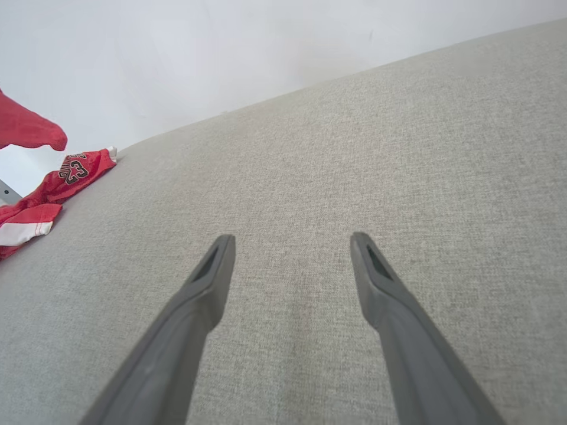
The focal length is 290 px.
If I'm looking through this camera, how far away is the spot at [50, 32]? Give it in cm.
68.8
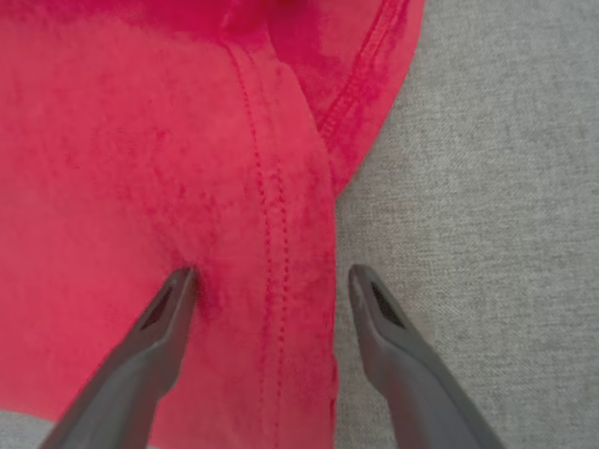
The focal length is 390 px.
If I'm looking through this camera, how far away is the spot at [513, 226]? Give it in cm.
11.6
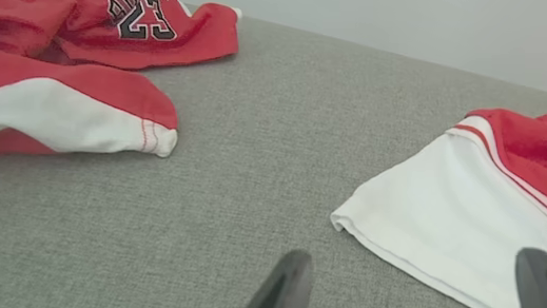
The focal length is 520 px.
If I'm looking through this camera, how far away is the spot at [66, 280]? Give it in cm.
21.8
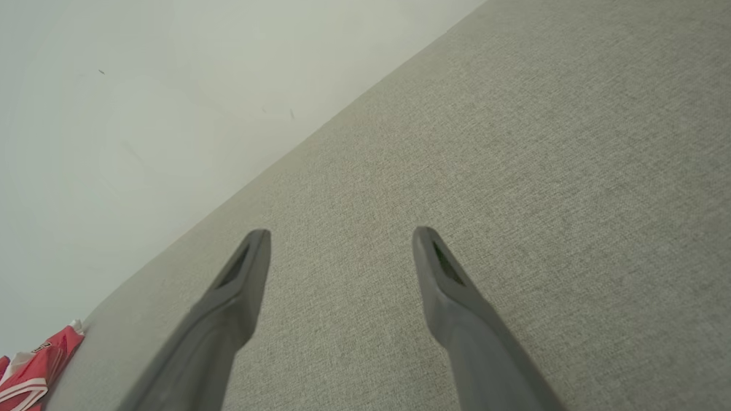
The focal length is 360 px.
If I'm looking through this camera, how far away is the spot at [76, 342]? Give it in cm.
47.9
